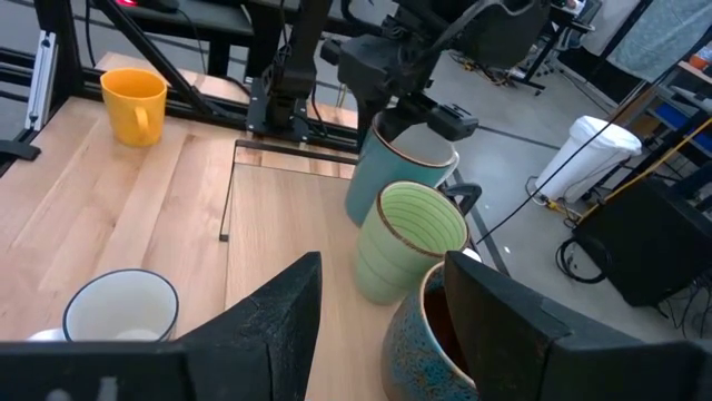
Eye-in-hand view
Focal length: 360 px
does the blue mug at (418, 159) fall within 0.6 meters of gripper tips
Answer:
Yes.
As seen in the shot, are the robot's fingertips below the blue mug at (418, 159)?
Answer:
Yes.
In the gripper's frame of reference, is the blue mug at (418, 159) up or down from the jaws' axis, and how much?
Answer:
0.027 meters down.
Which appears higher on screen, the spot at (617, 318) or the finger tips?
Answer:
The finger tips.
